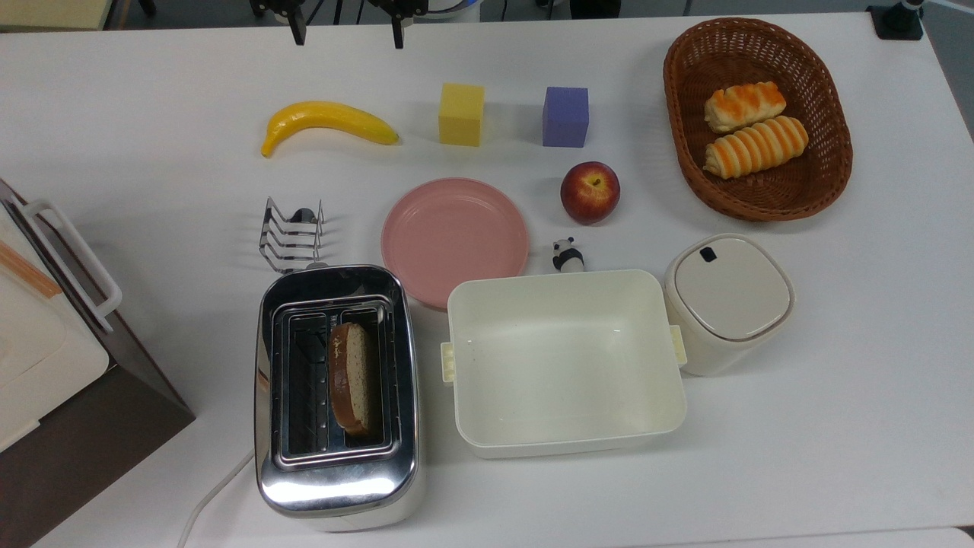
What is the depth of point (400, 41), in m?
0.633
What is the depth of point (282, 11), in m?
0.595
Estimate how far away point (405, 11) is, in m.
0.599
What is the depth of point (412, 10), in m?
0.592
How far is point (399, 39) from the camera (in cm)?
62.6
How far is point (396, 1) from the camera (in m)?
0.598
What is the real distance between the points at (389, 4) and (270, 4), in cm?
10.6
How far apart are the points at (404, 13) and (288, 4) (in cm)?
10.1
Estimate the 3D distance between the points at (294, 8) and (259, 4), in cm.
3.0
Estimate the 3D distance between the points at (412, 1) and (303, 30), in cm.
11.9
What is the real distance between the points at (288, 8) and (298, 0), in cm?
2.0
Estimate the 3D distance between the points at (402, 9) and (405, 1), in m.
0.007
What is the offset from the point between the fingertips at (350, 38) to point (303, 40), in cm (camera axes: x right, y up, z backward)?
-4.2, -0.5, 0.7
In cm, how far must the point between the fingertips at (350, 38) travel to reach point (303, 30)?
4.3
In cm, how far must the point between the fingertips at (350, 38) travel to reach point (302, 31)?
4.4
